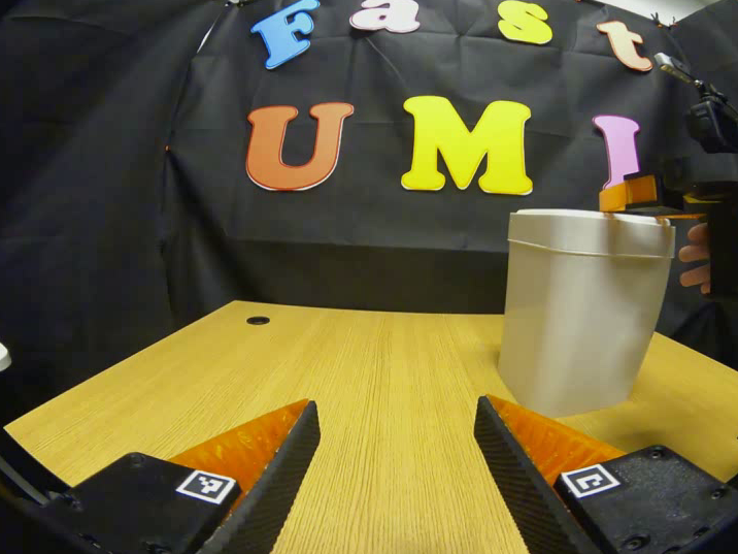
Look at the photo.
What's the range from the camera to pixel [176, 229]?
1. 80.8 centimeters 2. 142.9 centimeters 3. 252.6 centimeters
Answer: 1.
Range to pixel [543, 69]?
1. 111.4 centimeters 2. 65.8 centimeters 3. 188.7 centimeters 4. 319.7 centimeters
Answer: 2.
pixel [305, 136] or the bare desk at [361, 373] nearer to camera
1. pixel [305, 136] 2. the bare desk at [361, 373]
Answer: 2.
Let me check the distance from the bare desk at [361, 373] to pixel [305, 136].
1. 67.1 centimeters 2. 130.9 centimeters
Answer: 1.
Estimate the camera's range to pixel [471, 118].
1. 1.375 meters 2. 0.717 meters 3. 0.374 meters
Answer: 2.
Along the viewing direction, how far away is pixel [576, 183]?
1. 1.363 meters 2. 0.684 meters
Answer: 2.
